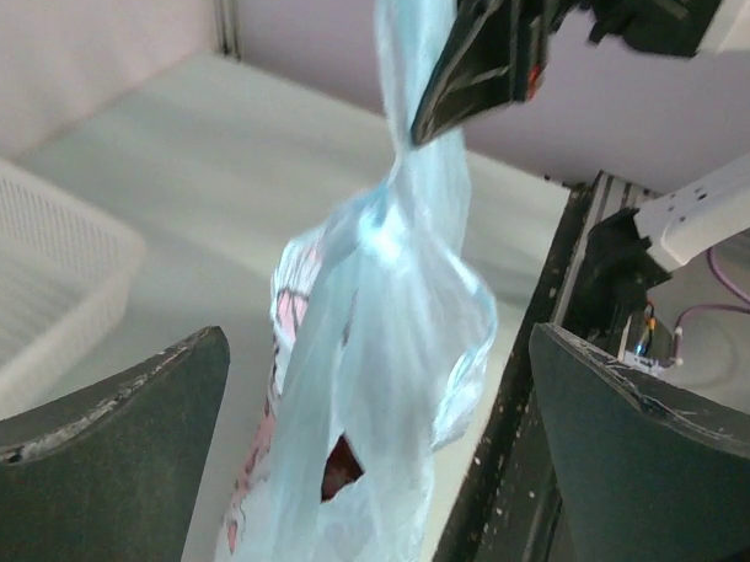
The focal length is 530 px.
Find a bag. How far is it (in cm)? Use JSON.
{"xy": [395, 413], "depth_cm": 23.3}
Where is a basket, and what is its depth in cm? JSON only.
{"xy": [0, 266], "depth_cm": 60.1}
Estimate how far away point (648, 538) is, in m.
0.082
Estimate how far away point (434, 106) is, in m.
0.295
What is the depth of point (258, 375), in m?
0.559
